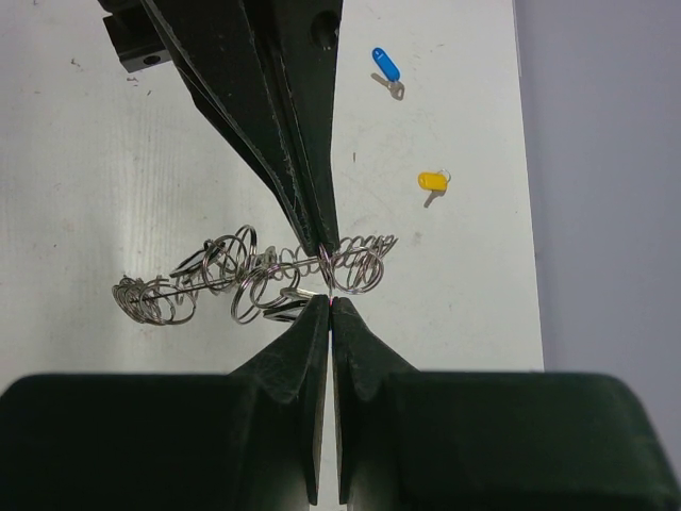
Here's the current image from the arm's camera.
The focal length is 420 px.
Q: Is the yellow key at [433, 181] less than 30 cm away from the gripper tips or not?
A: no
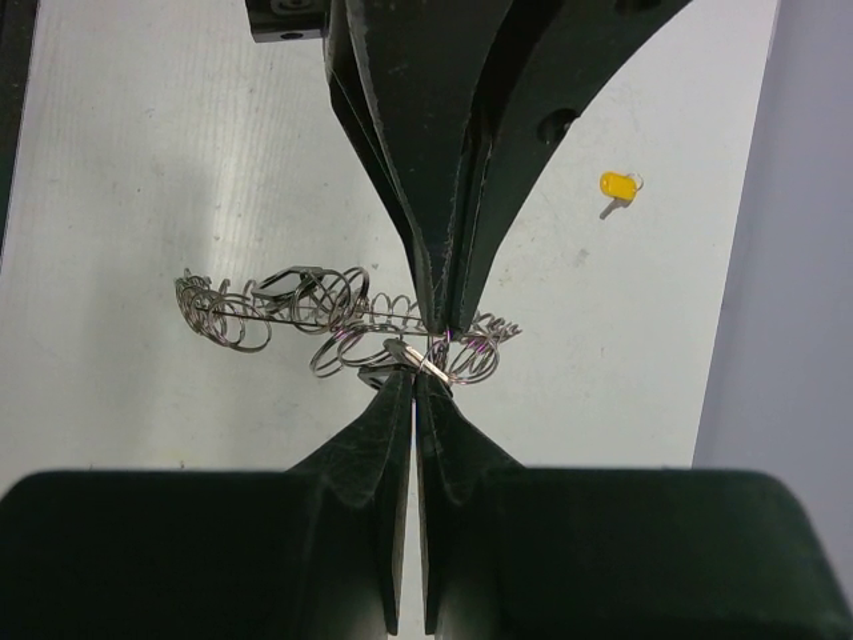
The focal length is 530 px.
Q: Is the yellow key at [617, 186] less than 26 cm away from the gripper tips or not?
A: no
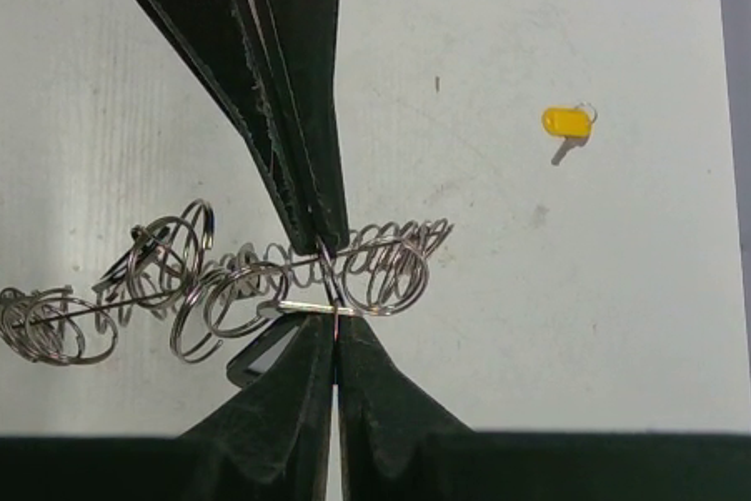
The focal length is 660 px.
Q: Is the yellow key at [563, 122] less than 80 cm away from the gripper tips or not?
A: yes
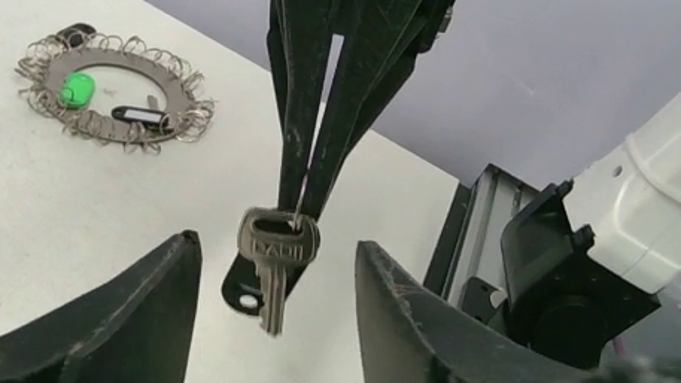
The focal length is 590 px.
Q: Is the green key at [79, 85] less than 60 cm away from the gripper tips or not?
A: yes
